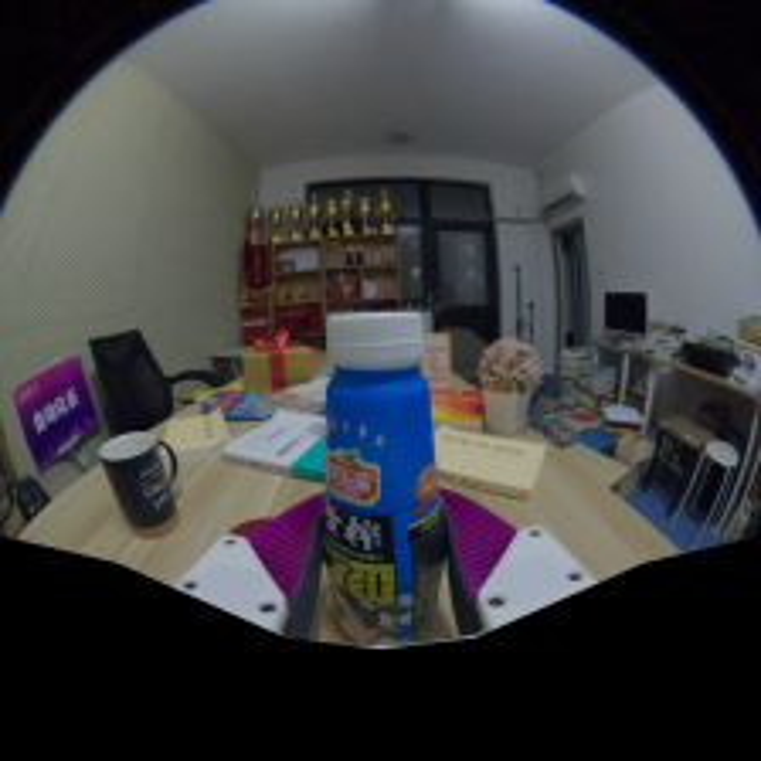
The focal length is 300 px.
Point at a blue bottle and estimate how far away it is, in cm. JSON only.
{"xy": [385, 548], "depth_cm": 9.5}
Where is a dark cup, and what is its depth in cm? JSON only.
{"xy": [140, 477], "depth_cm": 20.5}
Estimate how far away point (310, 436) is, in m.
0.49
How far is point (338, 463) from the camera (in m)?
0.10
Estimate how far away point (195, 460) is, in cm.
40.9
